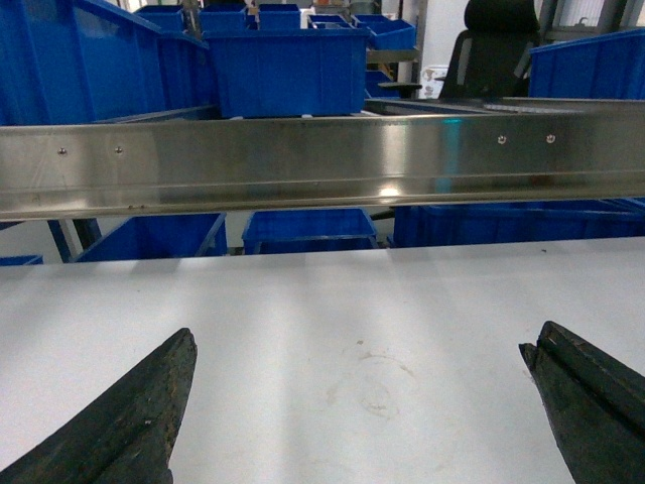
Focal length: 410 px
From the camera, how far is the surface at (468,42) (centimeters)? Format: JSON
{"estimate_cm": 173.5}
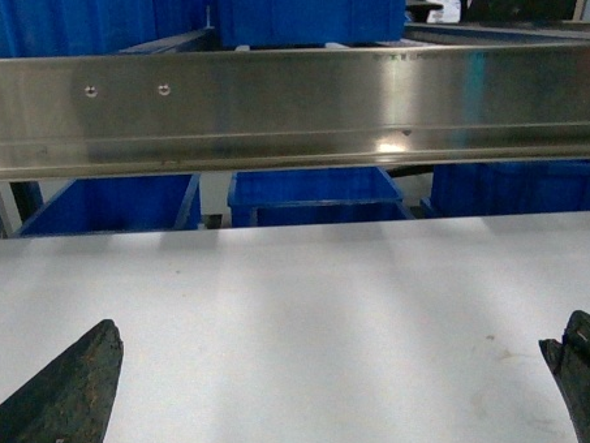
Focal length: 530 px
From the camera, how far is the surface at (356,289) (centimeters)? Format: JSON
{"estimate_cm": 44.6}
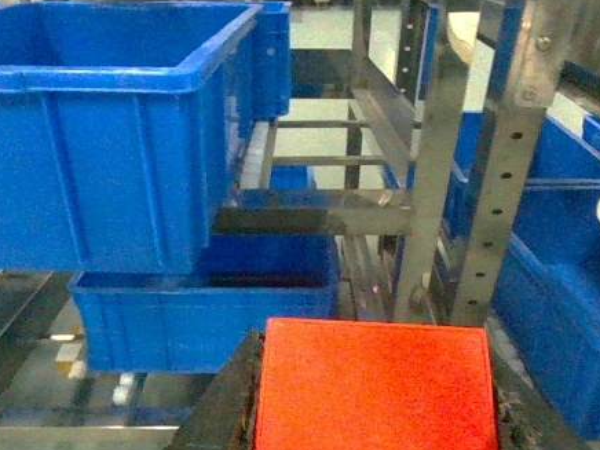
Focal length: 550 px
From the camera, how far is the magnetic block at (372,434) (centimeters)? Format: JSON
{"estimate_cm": 7.8}
